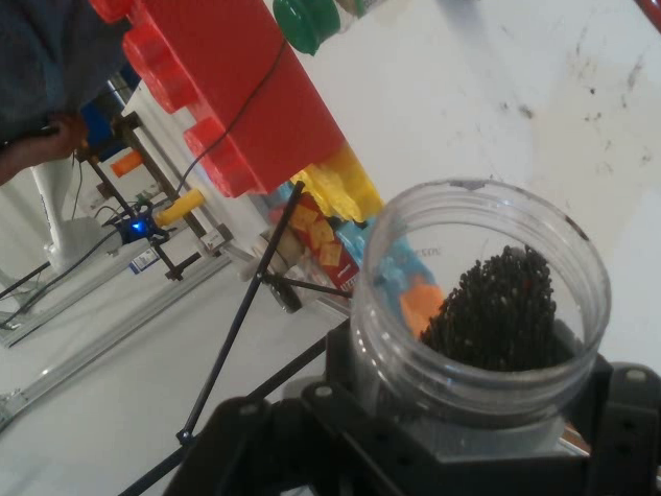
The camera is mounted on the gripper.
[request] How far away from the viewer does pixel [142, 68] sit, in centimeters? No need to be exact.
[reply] 90 cm, roughly.
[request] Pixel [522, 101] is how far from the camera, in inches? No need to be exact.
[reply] Around 16 in.
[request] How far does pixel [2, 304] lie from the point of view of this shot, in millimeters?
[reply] Maybe 4392 mm.
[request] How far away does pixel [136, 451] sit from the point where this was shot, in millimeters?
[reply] About 2106 mm from the camera.
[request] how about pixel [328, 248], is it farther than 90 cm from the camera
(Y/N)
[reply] Y
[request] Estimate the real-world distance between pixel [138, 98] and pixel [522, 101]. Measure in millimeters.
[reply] It's about 1800 mm.
